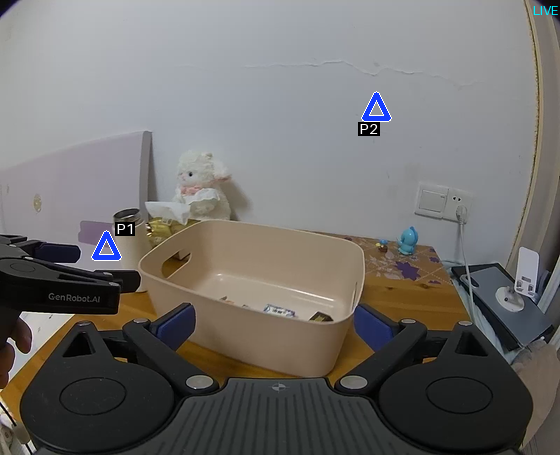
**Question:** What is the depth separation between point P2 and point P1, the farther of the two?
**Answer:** 0.256m

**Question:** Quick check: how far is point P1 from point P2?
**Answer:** 0.976m

